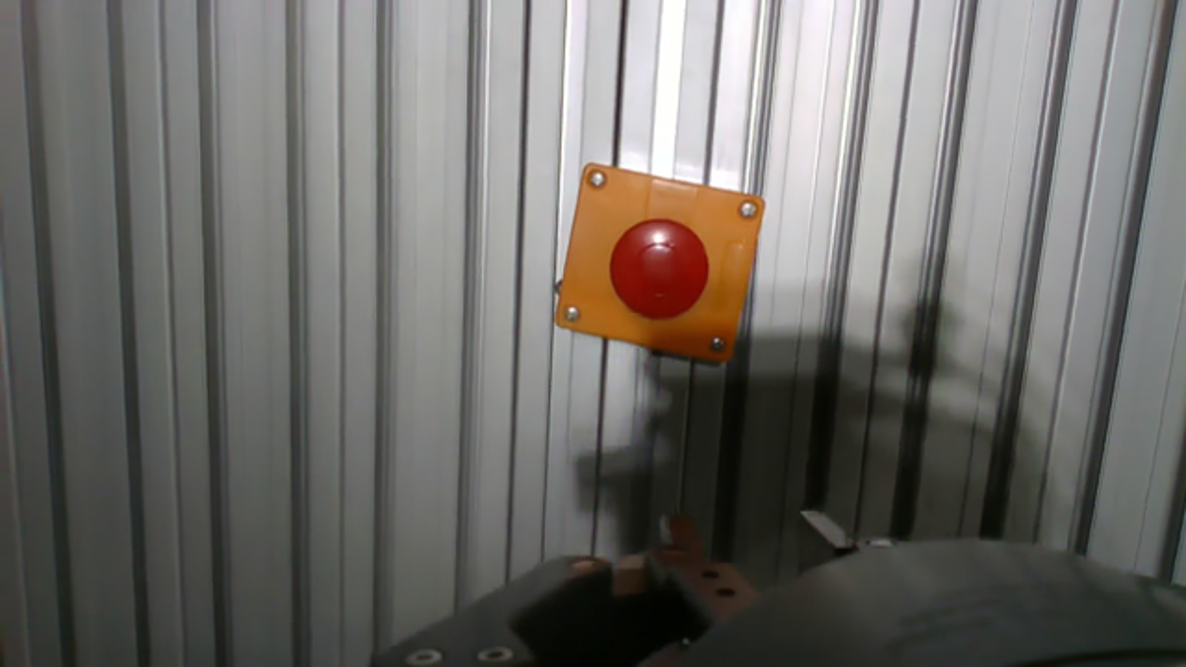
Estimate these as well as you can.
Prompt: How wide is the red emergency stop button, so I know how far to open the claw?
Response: 3.9 centimetres

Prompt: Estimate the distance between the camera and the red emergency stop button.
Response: 33.5 centimetres

